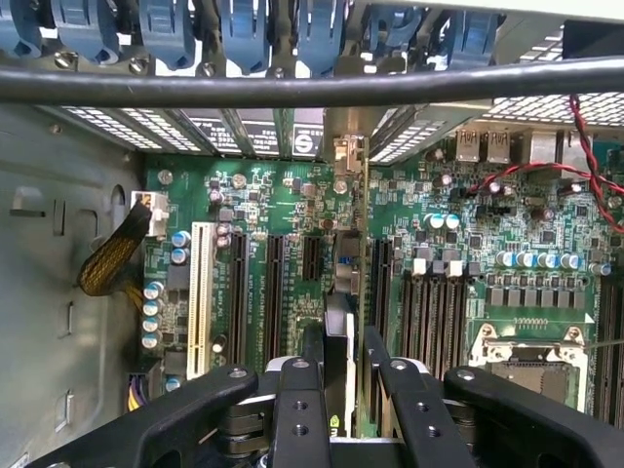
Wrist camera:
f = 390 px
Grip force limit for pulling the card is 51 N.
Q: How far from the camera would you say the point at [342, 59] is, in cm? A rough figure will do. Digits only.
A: 11
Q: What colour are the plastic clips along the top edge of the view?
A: The clips are blue.
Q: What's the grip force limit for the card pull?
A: The grip force limit is 51 N.
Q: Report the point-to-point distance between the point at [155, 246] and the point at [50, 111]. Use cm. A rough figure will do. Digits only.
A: 10
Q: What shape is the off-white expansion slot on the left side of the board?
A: Long, narrow rectangle
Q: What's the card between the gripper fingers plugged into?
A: It's plugged into a slot on the motherboard.
